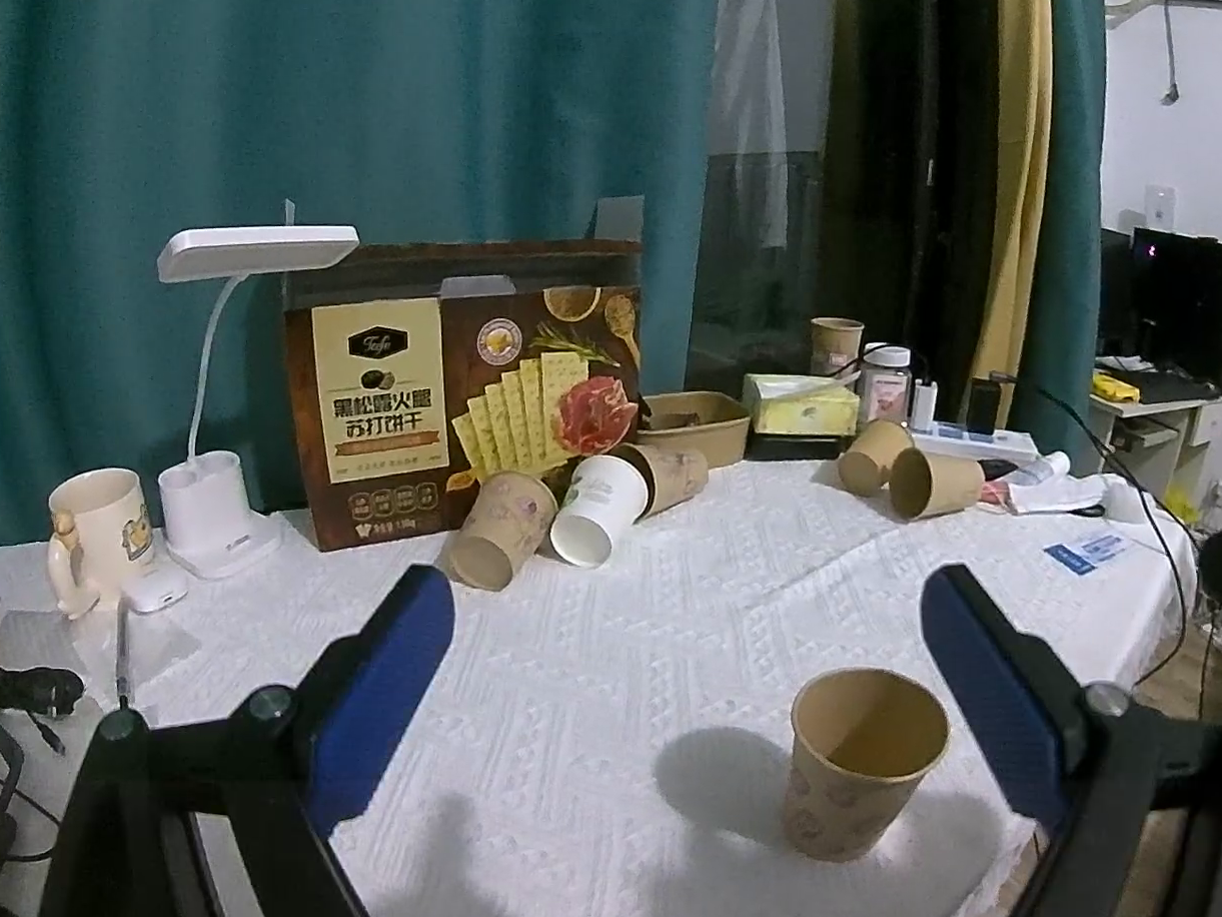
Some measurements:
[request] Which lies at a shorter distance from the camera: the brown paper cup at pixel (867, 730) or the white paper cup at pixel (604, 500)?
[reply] the brown paper cup
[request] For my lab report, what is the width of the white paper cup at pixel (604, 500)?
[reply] about 2.3 inches
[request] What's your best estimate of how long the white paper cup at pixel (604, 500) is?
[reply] about 3.9 inches
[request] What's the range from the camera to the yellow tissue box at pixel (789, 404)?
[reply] about 27.7 inches
